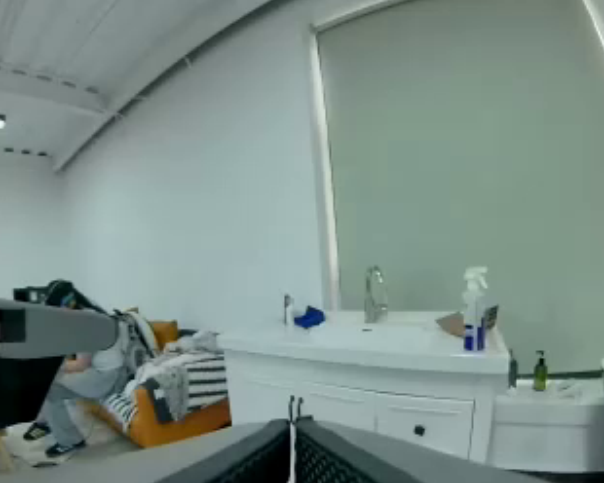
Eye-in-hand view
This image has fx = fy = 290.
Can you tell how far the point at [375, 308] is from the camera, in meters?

1.25 m

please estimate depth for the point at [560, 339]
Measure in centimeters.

105 cm

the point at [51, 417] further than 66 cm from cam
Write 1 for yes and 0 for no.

1

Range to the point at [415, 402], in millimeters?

766 mm

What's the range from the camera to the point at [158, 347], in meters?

1.74 m

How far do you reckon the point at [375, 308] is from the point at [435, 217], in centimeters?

55 cm

